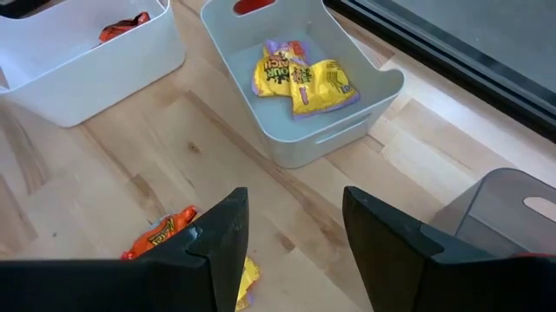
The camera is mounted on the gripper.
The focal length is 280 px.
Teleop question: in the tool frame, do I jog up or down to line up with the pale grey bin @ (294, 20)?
up
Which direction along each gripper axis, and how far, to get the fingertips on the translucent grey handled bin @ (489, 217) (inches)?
7.5 to the right / 3.7 down / 5.2 forward
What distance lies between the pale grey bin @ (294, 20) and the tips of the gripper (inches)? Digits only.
12.6
